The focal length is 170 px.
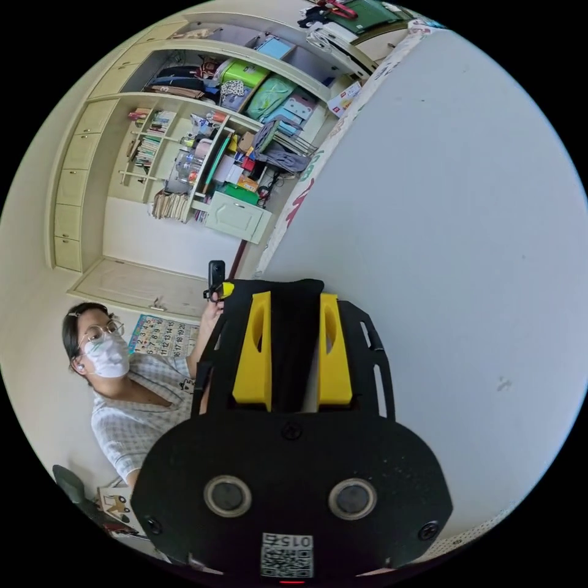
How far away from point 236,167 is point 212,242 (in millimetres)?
1329

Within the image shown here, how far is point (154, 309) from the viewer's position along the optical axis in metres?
1.705

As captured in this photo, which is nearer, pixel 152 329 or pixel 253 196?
pixel 152 329

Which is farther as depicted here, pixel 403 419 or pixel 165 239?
pixel 165 239

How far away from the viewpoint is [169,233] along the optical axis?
2256 mm

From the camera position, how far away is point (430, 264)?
12.8 cm

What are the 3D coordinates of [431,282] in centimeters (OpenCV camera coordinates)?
(12.1, -1.7, 12.6)

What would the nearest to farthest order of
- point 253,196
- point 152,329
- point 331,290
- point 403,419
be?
point 403,419
point 331,290
point 152,329
point 253,196

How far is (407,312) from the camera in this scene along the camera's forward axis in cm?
14.1

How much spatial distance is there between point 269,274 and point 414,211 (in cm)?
31.8

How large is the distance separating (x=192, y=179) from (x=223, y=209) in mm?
624

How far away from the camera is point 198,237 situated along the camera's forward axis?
100.61 inches

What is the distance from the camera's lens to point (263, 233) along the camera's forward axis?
7.676 ft

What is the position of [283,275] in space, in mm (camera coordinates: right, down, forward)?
(-24, -53, 343)

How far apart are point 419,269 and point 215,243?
3185 mm

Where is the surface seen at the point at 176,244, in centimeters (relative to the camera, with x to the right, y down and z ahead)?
(-198.9, -96.4, 241.9)

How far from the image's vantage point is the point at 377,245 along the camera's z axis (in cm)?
18.1

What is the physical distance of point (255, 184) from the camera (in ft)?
6.882

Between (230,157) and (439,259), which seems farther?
(230,157)

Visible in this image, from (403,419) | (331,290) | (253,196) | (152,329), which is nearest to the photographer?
(403,419)

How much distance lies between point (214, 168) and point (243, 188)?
49.8 centimetres

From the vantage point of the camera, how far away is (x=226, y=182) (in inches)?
78.12

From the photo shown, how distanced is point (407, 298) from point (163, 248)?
10.811 feet
